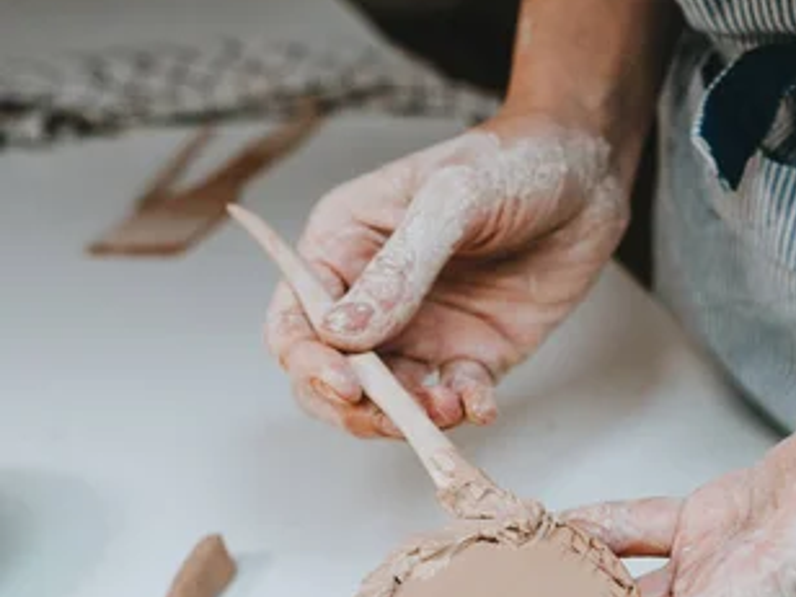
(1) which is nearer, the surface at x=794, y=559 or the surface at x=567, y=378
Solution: The surface at x=794, y=559.
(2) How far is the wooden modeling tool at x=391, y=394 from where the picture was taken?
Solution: 0.794 m.
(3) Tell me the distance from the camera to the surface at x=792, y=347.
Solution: 0.884 m.
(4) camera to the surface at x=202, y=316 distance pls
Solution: 1.053 m.
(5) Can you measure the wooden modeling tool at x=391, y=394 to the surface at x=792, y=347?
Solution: 0.178 m.
